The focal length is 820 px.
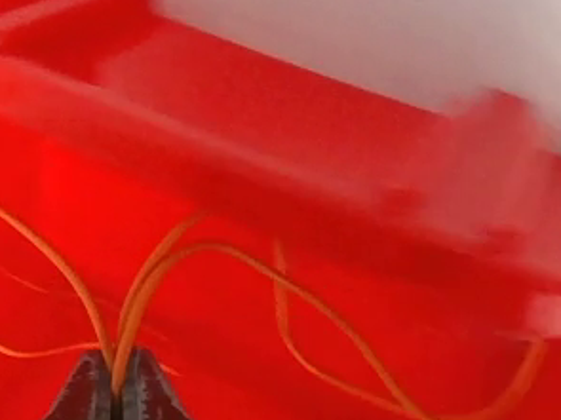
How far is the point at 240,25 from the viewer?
20.3cm

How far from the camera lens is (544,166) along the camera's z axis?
0.182m

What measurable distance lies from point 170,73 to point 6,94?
54 millimetres

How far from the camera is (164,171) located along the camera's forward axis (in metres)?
0.130

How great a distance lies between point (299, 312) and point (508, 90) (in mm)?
72

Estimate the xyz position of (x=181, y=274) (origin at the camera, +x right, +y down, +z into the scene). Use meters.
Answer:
(-0.028, 0.018, 0.223)

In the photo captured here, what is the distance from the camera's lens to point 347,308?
21.1 cm

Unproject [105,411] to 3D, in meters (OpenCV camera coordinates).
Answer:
(-0.023, 0.027, 0.105)

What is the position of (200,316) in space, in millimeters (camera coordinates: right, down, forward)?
(-23, 29, 225)

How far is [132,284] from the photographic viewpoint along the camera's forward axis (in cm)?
22.7

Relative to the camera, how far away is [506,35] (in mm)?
185

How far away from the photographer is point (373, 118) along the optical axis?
7.31 inches

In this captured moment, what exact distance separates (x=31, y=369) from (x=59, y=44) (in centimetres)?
10.9

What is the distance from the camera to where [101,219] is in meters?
0.227

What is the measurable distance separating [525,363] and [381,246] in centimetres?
9.3

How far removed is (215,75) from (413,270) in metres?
0.085

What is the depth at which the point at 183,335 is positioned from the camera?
22.8 cm
